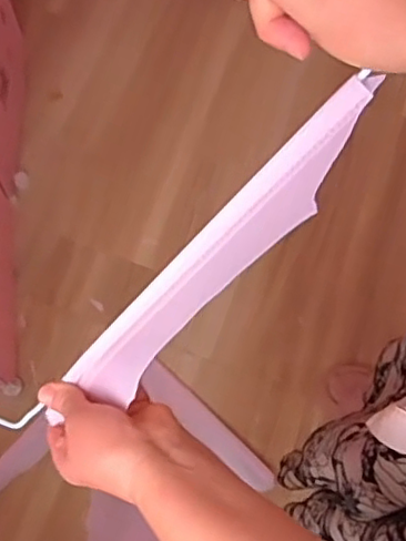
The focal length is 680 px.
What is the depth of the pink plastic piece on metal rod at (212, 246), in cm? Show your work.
Edges: (385, 76), (82, 390)
Physical size ≈ 23.9 cm
Size in pixels = √((385 - 82)² + (390 - 76)²) = 436 px
Depth = focal length · physical size / size in pixels = 680 · 23.9 / 436 = 37.3 cm
